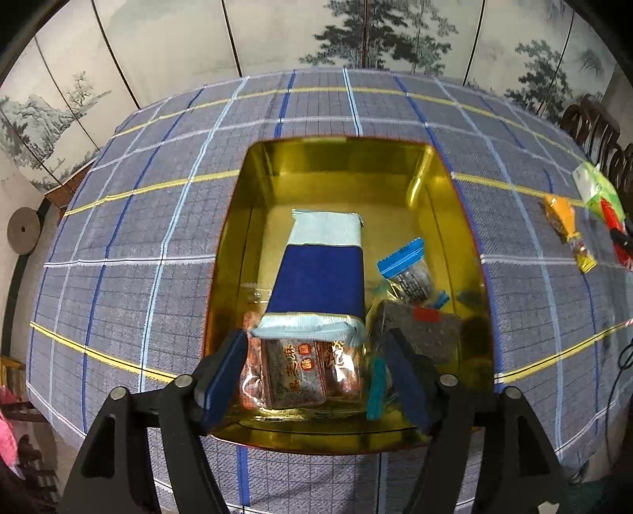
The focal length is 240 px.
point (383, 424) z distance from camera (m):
0.14
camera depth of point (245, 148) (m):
0.27
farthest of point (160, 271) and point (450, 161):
point (450, 161)
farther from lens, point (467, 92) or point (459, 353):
point (467, 92)
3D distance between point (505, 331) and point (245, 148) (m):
0.34
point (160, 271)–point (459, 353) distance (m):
0.27
